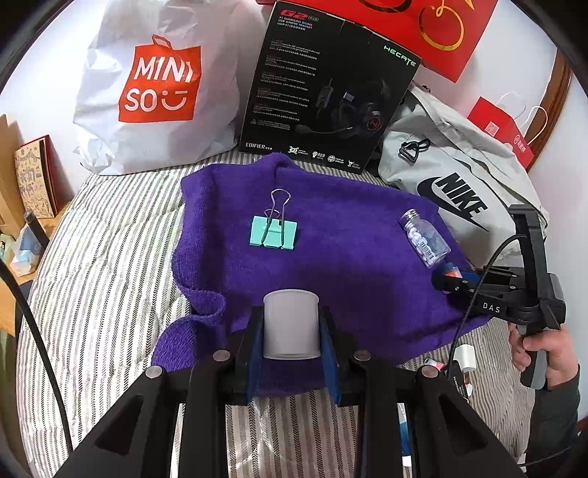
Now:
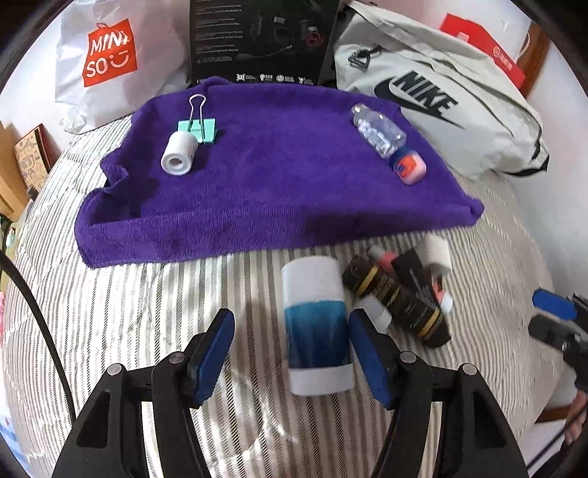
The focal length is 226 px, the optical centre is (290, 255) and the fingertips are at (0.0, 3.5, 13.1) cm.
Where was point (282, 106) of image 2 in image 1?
[345, 202]
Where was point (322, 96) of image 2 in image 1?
[381, 196]
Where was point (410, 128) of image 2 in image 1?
[448, 234]
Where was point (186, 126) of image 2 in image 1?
[264, 225]
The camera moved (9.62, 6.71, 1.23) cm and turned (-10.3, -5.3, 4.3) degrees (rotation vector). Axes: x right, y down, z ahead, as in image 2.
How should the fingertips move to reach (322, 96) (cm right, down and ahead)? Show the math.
Match in image 1: (381, 196)
Lens distortion: large, but it has little effect on this depth
Corrected for the turn = (381, 196) rotated by (10.3, 5.3, -4.3) degrees = (407, 138)
Disparity in x = 407 − 322 = 85 px
Pixels from centre = 407 − 290 = 117 px
Depth = (focal length × move right − pixels from centre × move ahead) ÷ disparity = (226 × 9.62 − 117 × 1.23) ÷ 85 = (2174.12 − 143.91) ÷ 85 = 2030.21 ÷ 85 = 23.9 cm
Right of the camera ≈ 4.2 cm
Down from the camera ≈ -20.7 cm
From the fingertips = (right, down, depth) − fingertips = (4.2, -20.7, 23.9) − (0.0, 3.5, 13.1) = (4.2, -24.2, 10.8) cm
Is that point where the fingertips would close? no
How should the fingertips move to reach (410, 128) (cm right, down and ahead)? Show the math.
Match in image 1: (448, 234)
Lens distortion: too large to triangulate
Depth by eye ≈ 22.6 cm
Right of the camera ≈ 15.3 cm
Down from the camera ≈ -16.2 cm
From the fingertips = (right, down, depth) − fingertips = (15.3, -16.2, 22.6) − (0.0, 3.5, 13.1) = (15.3, -19.7, 9.5) cm
Is that point where the fingertips would close? no
